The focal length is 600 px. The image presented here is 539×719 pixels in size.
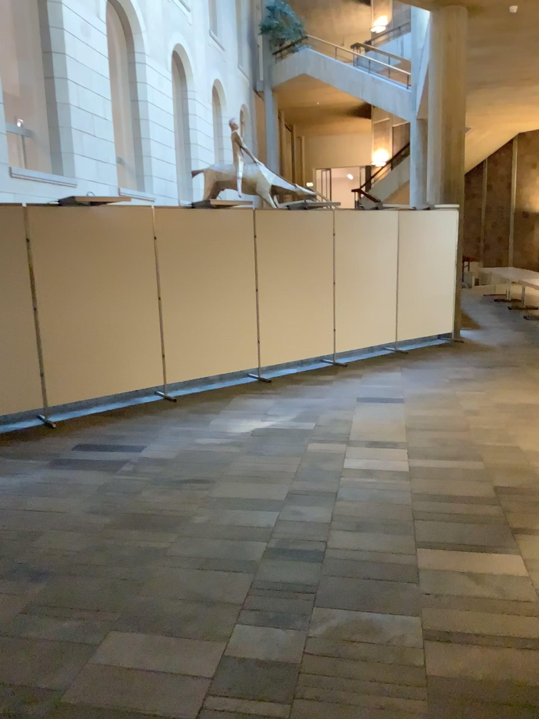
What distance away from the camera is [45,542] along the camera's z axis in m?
3.20

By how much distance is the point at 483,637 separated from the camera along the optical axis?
2342 mm

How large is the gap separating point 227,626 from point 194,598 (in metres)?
0.26

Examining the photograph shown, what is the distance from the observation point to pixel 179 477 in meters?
4.05

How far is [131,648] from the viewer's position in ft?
7.66

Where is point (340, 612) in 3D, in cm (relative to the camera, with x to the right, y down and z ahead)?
(30, 111, 253)

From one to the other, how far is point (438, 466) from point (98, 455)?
2484mm

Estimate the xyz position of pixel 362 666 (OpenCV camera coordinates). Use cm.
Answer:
(35, 116, 220)

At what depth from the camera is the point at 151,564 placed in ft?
9.68

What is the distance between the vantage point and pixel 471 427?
4.93 m

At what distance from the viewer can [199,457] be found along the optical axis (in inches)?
174

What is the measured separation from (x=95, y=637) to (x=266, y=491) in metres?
1.57

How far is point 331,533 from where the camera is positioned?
3.21 m

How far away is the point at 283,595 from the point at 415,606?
0.57 m

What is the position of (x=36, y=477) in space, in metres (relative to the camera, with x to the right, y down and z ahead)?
(-1.59, 0.86, 4.09)

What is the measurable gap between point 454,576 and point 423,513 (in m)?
0.64

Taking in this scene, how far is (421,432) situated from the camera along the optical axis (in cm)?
482
